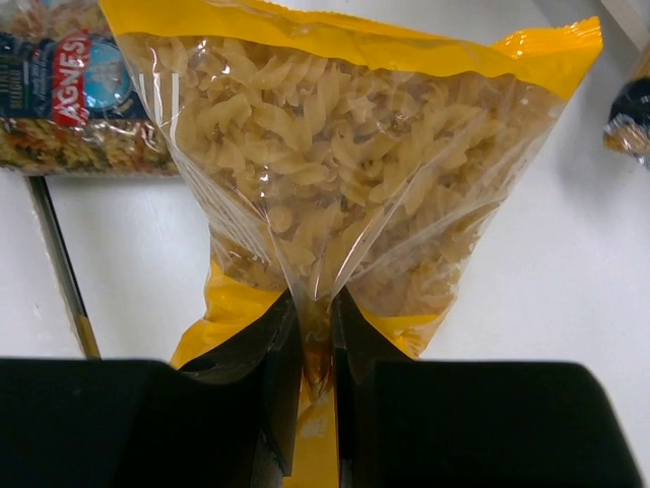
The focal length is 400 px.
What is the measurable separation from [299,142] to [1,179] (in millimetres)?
332

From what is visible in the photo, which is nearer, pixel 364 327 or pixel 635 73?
pixel 364 327

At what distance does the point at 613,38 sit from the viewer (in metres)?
0.361

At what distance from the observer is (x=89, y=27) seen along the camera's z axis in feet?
0.936

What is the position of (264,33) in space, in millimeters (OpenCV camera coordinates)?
(-24, -70, 134)

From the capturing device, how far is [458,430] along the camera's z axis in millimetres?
31

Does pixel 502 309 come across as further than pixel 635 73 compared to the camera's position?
Yes

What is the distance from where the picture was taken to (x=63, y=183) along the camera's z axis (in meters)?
0.338

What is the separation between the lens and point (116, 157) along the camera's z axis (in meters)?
0.295

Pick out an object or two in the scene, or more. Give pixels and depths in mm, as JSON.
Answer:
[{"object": "yellow bag", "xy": [325, 153], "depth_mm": 134}]

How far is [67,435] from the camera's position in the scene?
0.101ft

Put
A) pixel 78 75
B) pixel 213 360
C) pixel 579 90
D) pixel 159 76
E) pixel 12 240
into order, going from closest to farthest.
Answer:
pixel 213 360, pixel 159 76, pixel 78 75, pixel 12 240, pixel 579 90

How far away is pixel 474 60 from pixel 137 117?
237 millimetres

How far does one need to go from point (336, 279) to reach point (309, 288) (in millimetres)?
10

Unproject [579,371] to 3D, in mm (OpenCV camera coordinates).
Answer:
(21, 11, 34)

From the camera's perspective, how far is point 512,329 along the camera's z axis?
364 mm

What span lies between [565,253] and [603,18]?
8.56 inches

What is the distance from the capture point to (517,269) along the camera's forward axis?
363 millimetres
